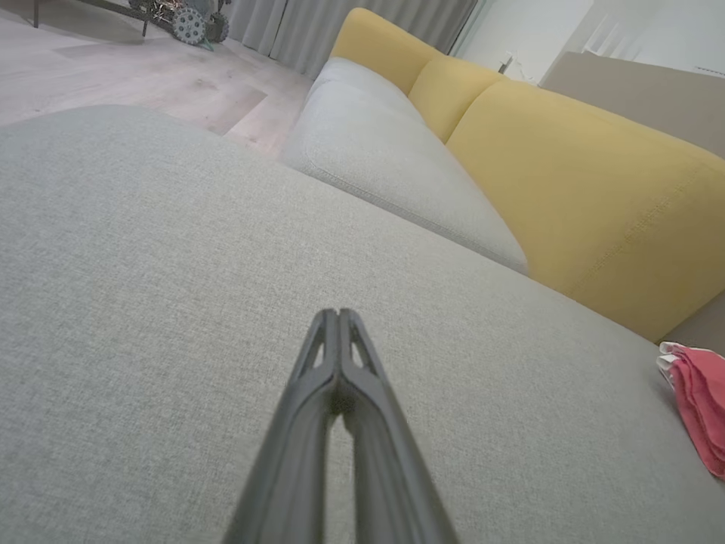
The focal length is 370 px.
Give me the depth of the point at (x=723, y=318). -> 0.770 m
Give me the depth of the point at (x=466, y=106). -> 1.649 m
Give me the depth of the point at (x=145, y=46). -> 1.843 m
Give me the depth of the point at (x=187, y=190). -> 0.317 m
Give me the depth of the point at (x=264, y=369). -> 0.213 m
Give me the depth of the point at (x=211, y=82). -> 1.873 m
